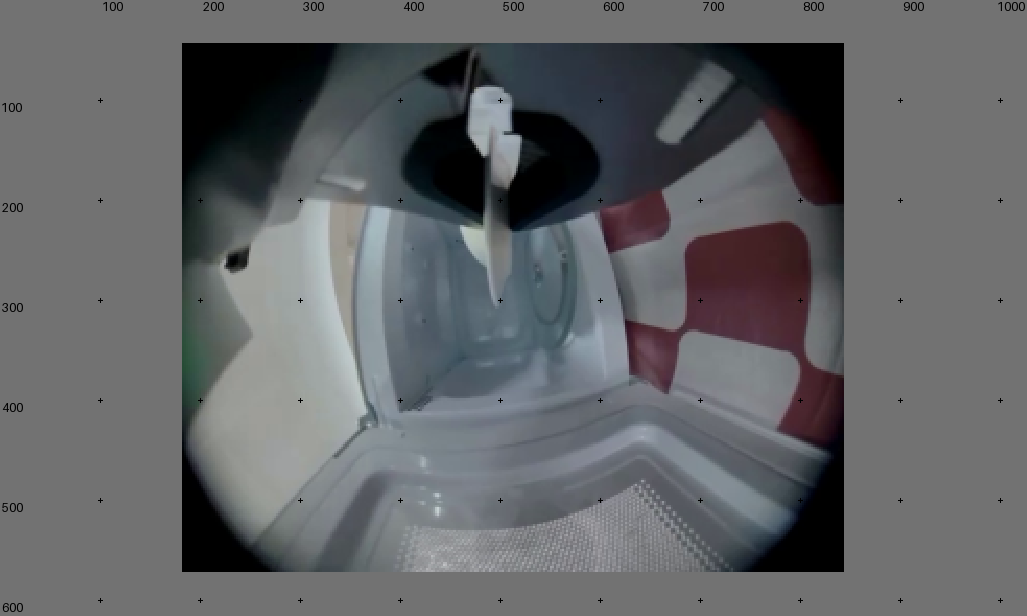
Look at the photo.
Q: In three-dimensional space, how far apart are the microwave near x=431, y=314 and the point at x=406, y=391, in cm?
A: 15.8 cm
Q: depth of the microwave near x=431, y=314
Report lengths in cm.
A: 25.5 cm
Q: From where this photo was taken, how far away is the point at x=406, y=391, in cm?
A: 11.9 cm
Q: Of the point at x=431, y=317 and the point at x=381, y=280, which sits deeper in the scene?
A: The point at x=431, y=317
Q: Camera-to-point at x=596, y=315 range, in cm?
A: 13.0 cm
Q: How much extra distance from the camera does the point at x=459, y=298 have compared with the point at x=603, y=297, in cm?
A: 25.2 cm
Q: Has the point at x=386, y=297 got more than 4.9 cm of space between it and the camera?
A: Yep
